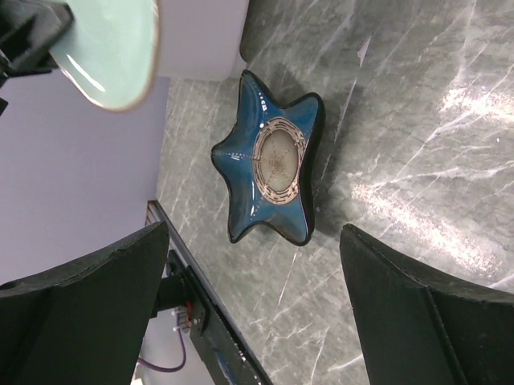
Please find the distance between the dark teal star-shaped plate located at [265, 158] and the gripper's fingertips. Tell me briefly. Roughly 264 mm.
